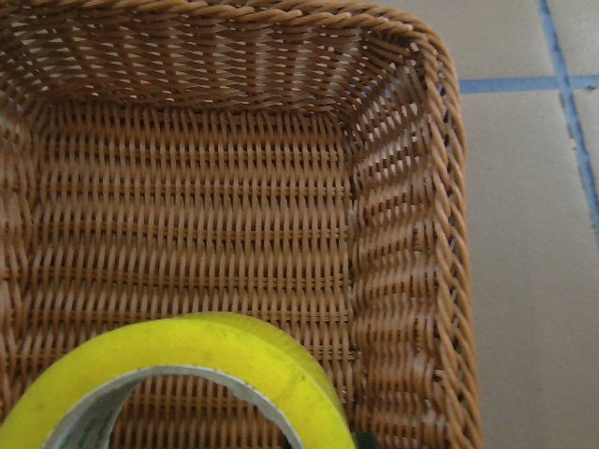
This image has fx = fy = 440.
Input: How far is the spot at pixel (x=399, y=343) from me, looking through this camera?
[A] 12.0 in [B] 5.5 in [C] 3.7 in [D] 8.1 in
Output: D
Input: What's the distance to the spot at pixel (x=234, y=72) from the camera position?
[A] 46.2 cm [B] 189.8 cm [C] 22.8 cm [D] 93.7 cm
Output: C
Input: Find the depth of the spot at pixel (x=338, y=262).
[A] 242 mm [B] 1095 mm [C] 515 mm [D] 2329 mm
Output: A
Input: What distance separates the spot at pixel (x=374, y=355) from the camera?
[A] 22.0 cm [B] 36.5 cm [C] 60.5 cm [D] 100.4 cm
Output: A
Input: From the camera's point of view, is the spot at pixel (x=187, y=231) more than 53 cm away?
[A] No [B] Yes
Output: A
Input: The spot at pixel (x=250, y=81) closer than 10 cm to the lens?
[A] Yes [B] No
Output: B
